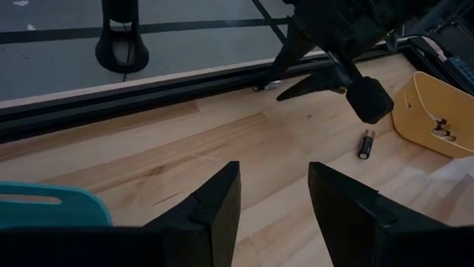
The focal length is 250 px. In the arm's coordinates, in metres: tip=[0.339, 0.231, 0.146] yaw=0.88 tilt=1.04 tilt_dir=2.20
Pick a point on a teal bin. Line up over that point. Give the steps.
Teal bin: at (79, 209)
Where the gripper would land: (198, 242)
Gap right in the picture ≈ -0.088 m
Gap up in the picture ≈ 0.005 m
Picture right, in the arm's axes = (cos(yaw), sin(yaw)) = (cos(0.88), sin(0.88)) = (0.637, 0.771)
Picture up, in the arm's axes = (-sin(yaw), cos(yaw)) = (-0.771, 0.637)
Move = gap right × picture right + gap up × picture up = -0.088 × (0.637, 0.771) + 0.005 × (-0.771, 0.637) = (-0.060, -0.065) m
Goal = tip + move = (0.339, 0.231) + (-0.060, -0.065) = (0.279, 0.166) m
Length of the move = √((-0.060)² + (-0.065)²) = 0.088 m
Lined up to begin with (within 0.02 m)? 0.088 ≥ 0.02, so no
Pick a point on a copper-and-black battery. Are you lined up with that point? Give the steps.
Copper-and-black battery: at (368, 139)
Where the gripper would land: (198, 242)
Gap right in the picture ≈ 0.210 m
Gap up in the picture ≈ 0.143 m
Picture right, in the arm's axes = (cos(yaw), sin(yaw)) = (cos(0.88), sin(0.88)) = (0.637, 0.771)
Picture up, in the arm's axes = (-sin(yaw), cos(yaw)) = (-0.771, 0.637)
Move = gap right × picture right + gap up × picture up = 0.210 × (0.637, 0.771) + 0.143 × (-0.771, 0.637) = (0.024, 0.253) m
Goal = tip + move = (0.339, 0.231) + (0.024, 0.253) = (0.363, 0.484) m
Length of the move = √(0.024² + 0.253²) = 0.254 m
Lined up (within 0.02 m)? 0.254 ≥ 0.02, so no
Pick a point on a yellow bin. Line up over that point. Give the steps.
Yellow bin: at (432, 102)
Where the gripper would land: (198, 242)
Gap right in the picture ≈ 0.361 m
Gap up in the picture ≈ 0.241 m
Picture right, in the arm's axes = (cos(yaw), sin(yaw)) = (cos(0.88), sin(0.88)) = (0.637, 0.771)
Picture up, in the arm's axes = (-sin(yaw), cos(yaw)) = (-0.771, 0.637)
Move = gap right × picture right + gap up × picture up = 0.361 × (0.637, 0.771) + 0.241 × (-0.771, 0.637) = (0.044, 0.432) m
Goal = tip + move = (0.339, 0.231) + (0.044, 0.432) = (0.383, 0.663) m
Length of the move = √(0.044² + 0.432²) = 0.434 m
Lined up to begin with (within 0.02 m)? 0.434 ≥ 0.02, so no
